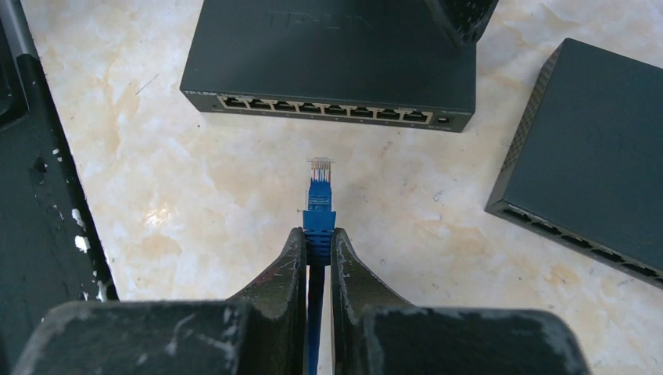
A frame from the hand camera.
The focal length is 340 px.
Of point <309, 240> and point <30, 193>, the one farther from the camera is point <30, 193>.
Point <276, 201> appears at a camera distance of 18.9 centimetres.
From where the picture was taken, point <566, 51> is about 17.4 centimetres away.
Of point <390, 227> and point <16, 144>, the camera is closer to point <390, 227>.
Point <207, 149> lies at roughly 20.1 centimetres from the camera.
